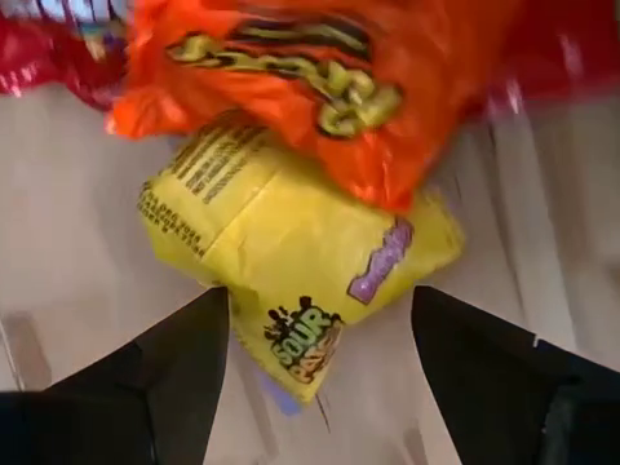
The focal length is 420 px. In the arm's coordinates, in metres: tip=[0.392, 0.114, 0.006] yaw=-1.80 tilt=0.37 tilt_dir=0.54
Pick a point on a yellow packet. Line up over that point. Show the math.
Yellow packet: at (305, 246)
Where the gripper would land: (327, 303)
Offset right in the image ≈ -0.004 m
Offset up in the image ≈ 0.017 m
Image right, in the arm's axes = (cos(yaw), sin(yaw)) = (cos(-1.80), sin(-1.80)) = (-0.227, -0.974)
Image up, in the arm's axes = (-sin(yaw), cos(yaw)) = (0.974, -0.227)
Move = offset right × image right + offset up × image up = -0.004 × (-0.227, -0.974) + 0.017 × (0.974, -0.227) = (0.017, 0.000) m
Target = tip + move = (0.392, 0.114) + (0.017, 0.000) = (0.409, 0.114) m
Length of the move = √(0.017² + 0.000²) = 0.017 m
Already lined up (within 0.02 m)? 0.017 < 0.02, so yes
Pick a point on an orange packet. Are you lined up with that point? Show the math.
Orange packet: at (344, 65)
Where the gripper would land: (327, 303)
Offset right in the image ≈ 0.005 m
Offset up in the image ≈ 0.056 m
Image right, in the arm's axes = (cos(yaw), sin(yaw)) = (cos(-1.80), sin(-1.80)) = (-0.227, -0.974)
Image up, in the arm's axes = (-sin(yaw), cos(yaw)) = (0.974, -0.227)
Move = offset right × image right + offset up × image up = 0.005 × (-0.227, -0.974) + 0.056 × (0.974, -0.227) = (0.053, -0.018) m
Target = tip + move = (0.392, 0.114) + (0.053, -0.018) = (0.445, 0.096) m
Length of the move = √(0.053² + (-0.018)²) = 0.056 m
Lined up (within 0.02 m)? 0.056 ≥ 0.02, so no
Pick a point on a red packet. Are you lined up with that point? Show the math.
Red packet: at (34, 52)
Where the gripper would land: (327, 303)
Offset right in the image ≈ -0.084 m
Offset up in the image ≈ 0.069 m
Image right, in the arm's axes = (cos(yaw), sin(yaw)) = (cos(-1.80), sin(-1.80)) = (-0.227, -0.974)
Image up, in the arm's axes = (-sin(yaw), cos(yaw)) = (0.974, -0.227)
Move = offset right × image right + offset up × image up = -0.084 × (-0.227, -0.974) + 0.069 × (0.974, -0.227) = (0.086, 0.066) m
Target = tip + move = (0.392, 0.114) + (0.086, 0.066) = (0.478, 0.180) m
Length of the move = √(0.086² + 0.066²) = 0.108 m
Lined up (within 0.02 m)? 0.108 ≥ 0.02, so no
